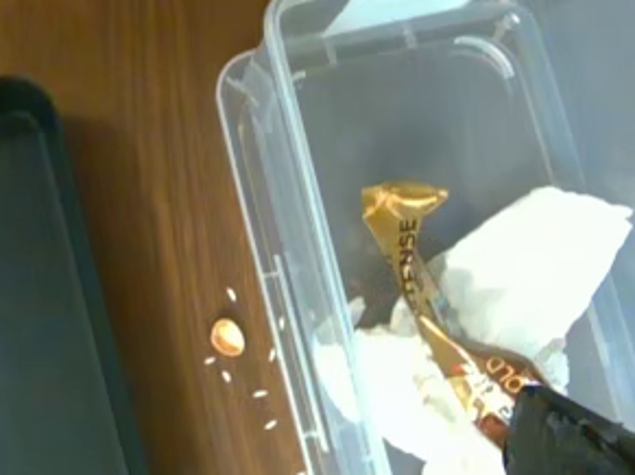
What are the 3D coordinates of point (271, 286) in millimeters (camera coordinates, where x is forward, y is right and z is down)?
(383, -25, 26)

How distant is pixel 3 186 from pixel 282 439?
0.196m

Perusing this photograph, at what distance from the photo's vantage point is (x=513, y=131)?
1.424ft

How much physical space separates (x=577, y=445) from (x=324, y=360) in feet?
0.934

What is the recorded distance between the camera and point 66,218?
1.142 feet

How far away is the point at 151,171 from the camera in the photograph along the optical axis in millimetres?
367

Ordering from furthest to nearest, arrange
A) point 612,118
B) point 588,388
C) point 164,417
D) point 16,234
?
point 588,388, point 612,118, point 164,417, point 16,234

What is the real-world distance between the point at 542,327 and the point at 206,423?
0.180 meters

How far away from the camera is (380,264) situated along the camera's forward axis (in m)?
0.406

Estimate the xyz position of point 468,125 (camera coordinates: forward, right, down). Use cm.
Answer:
(42.5, 8.3, -6.5)

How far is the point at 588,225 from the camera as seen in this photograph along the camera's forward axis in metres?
0.396

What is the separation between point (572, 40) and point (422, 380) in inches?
7.68

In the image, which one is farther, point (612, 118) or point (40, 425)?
point (612, 118)

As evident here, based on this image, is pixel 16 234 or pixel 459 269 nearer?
pixel 16 234

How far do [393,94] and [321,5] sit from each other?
0.111 metres

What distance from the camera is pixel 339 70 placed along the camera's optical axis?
40.1 cm

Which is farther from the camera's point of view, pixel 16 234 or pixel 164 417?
pixel 164 417

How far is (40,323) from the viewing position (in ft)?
1.129

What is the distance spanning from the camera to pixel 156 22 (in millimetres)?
370

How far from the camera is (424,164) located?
0.416 metres

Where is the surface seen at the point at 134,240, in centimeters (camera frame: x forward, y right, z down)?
(36.3, -9.6, 0.2)

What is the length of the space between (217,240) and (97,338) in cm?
8.1

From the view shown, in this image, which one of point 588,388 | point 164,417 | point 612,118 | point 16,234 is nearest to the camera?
point 16,234
